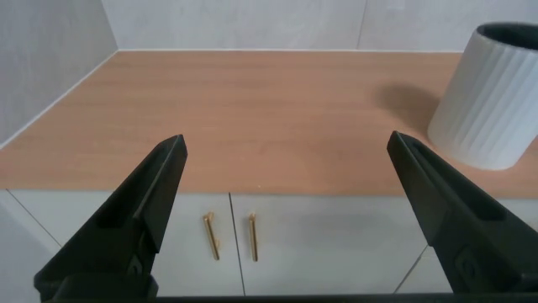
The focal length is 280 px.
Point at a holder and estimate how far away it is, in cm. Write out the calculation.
Position in the image: (493, 93)
Endpoints: (467, 164), (533, 24)
Apparent size = sqrt((533 - 467)^2 + (164 - 24)^2) = 155 px
Real size: about 23.9 cm
Depth = focal length * real size / apparent size = 280 * 23.9 / 155 = 43.2 cm
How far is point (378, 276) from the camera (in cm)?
68.0
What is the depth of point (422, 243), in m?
0.565
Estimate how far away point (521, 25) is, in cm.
43.4
